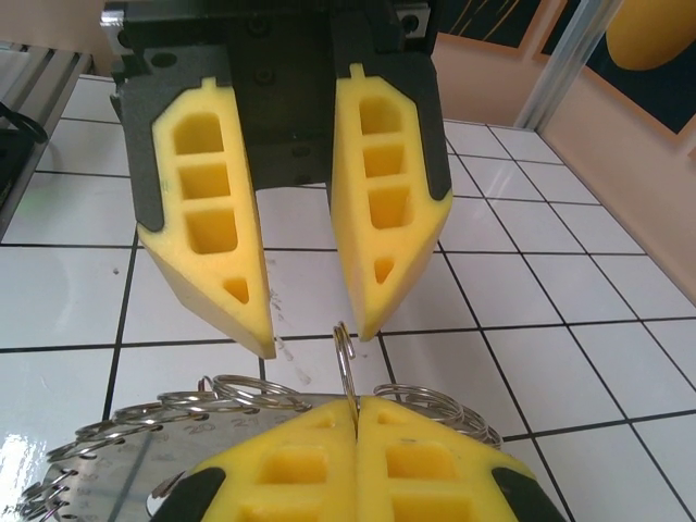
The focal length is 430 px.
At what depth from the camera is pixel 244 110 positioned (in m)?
0.134

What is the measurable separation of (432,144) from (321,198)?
373 mm

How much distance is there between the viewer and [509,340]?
392 millimetres

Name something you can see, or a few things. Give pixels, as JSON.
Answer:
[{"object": "keyring", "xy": [133, 414]}]

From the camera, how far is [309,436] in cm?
7.4

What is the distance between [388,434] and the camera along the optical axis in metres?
0.074

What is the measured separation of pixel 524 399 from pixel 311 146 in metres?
0.297

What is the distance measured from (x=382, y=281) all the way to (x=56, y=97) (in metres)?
0.559

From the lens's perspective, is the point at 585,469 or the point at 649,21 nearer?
the point at 585,469

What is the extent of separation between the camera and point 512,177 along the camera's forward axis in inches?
24.07

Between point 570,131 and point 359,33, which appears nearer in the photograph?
point 359,33

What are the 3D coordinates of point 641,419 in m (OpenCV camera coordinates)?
(0.251, 0.132, 0.364)

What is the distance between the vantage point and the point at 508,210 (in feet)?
1.793

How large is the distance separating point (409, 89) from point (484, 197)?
0.477 m

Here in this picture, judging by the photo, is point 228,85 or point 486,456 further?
point 228,85

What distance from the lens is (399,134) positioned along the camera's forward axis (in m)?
0.108

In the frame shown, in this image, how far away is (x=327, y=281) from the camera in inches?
15.46

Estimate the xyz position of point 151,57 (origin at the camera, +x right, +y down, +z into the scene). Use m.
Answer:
(-0.050, -0.054, 0.110)
